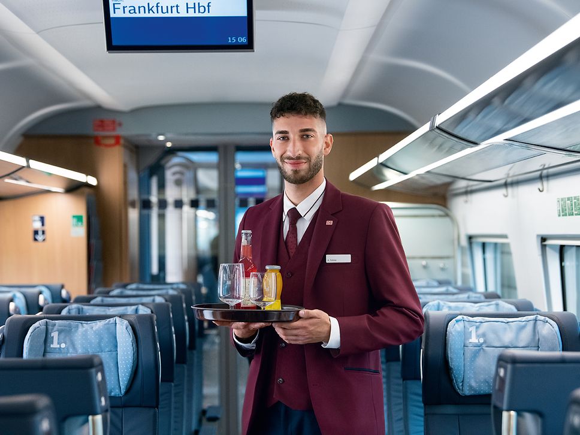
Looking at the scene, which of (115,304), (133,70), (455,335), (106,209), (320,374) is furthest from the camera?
(106,209)

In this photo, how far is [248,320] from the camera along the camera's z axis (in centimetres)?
193

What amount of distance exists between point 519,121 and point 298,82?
428 centimetres

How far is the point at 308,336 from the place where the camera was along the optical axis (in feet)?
6.15

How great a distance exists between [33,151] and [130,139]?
4.28 feet

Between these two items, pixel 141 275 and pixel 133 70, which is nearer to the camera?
pixel 133 70

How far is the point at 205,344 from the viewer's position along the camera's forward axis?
30.9 feet

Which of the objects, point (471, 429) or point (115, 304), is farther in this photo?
point (115, 304)

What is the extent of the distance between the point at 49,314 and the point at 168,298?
56.0 inches

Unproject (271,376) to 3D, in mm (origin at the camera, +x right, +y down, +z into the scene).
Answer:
(-63, 533, 2111)

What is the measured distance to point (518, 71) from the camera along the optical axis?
251cm

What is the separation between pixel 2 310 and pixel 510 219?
4556 mm

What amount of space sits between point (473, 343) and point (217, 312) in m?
1.83

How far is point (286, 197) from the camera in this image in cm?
226

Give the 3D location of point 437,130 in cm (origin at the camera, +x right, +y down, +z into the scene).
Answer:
(93, -55, 398)

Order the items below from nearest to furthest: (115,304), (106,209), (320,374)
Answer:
1. (320,374)
2. (115,304)
3. (106,209)

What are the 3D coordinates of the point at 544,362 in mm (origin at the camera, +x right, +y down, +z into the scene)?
(728, 415, 1800)

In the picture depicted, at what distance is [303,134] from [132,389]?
2.10 meters

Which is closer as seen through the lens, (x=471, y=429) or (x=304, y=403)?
(x=304, y=403)

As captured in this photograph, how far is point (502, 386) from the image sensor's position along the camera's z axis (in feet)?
5.99

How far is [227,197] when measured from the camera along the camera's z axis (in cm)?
961

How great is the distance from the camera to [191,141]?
9.45 meters

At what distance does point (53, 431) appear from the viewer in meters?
1.34
